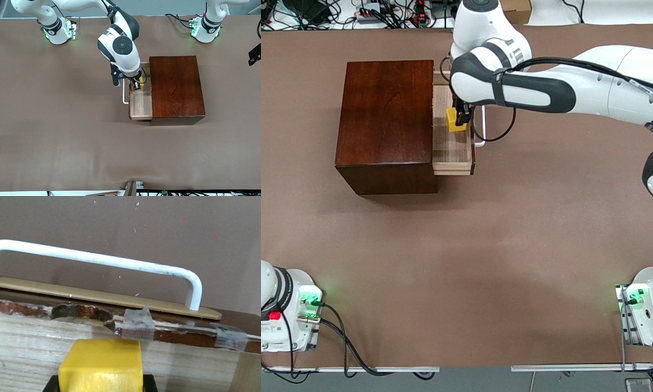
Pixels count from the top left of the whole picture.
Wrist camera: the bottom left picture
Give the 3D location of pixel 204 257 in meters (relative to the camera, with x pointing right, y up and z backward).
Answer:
(0.100, 0.049, -0.331)

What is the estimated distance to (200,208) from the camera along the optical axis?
12.39 inches

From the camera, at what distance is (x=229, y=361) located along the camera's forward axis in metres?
0.230

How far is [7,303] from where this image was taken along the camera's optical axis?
0.453 ft

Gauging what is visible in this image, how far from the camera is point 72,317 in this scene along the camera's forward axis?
156 millimetres

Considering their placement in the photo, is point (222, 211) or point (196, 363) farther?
point (222, 211)

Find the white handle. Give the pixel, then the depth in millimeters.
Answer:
(92, 260), 172 millimeters

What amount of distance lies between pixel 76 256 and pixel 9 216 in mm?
185

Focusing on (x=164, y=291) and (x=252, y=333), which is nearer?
(x=252, y=333)

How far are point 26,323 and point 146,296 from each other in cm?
17.4

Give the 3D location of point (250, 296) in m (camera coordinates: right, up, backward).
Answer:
(0.171, -0.003, -0.351)

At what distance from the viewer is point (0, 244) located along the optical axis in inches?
6.49

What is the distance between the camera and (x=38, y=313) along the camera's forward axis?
5.56 inches

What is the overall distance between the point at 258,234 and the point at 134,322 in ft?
0.878

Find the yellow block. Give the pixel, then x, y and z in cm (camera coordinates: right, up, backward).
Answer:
(102, 391), at (-1.6, -5.6, -13.6)

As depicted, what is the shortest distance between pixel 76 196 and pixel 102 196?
3.1 cm

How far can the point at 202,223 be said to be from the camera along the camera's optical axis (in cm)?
32.0

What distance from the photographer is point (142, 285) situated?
1.094 feet

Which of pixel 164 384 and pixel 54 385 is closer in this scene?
pixel 54 385
